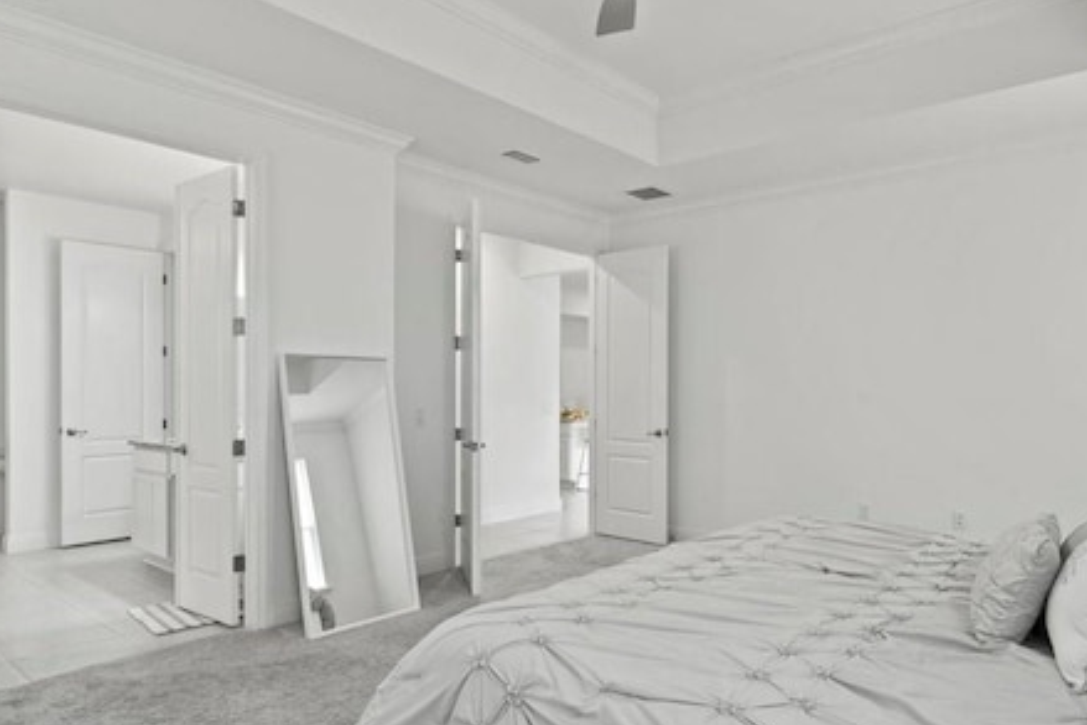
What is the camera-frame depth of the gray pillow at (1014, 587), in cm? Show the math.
Opposite edges: (1042, 514), (989, 643)
Actual size across the view ≈ 31.8 cm
Size in pixels = √((1042 - 989)² + (643 - 514)²) = 139 px
Focal length ≈ 770 px
Depth = focal length × actual size / size in pixels = 770 × 31.8 / 139 = 176.2 cm
